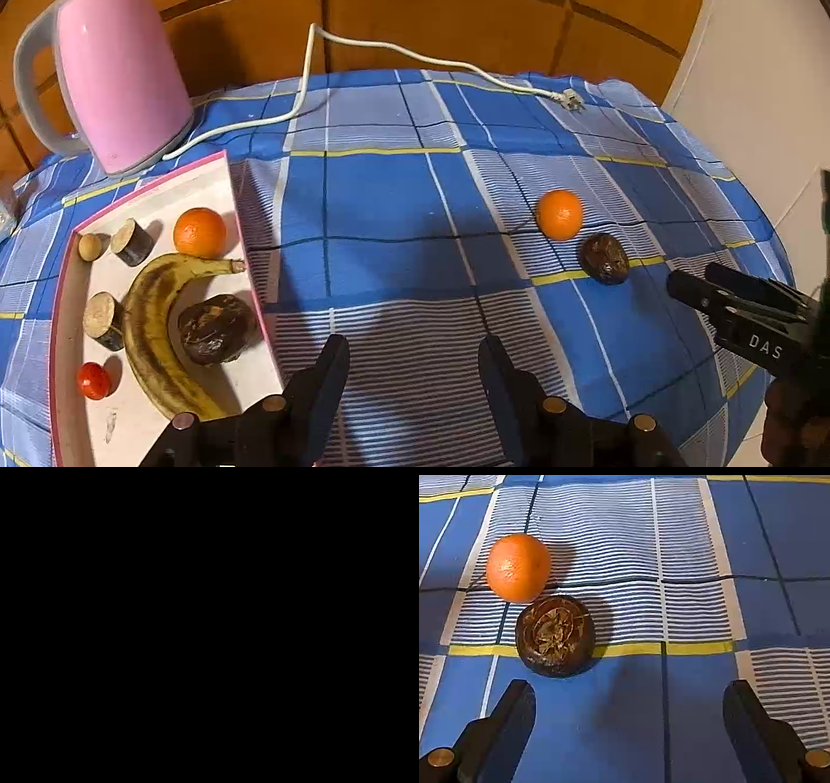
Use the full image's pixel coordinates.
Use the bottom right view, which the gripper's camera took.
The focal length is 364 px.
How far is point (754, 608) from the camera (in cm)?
20.2
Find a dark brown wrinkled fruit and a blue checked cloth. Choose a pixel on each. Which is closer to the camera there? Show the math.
Dark brown wrinkled fruit: pixel (555, 636), depth ≈ 17.4 cm
Blue checked cloth: pixel (784, 542), depth ≈ 23.4 cm
Compare the depths: 17.4 < 23.4
Closer: dark brown wrinkled fruit
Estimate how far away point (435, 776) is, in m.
0.065
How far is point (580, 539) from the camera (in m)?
0.248
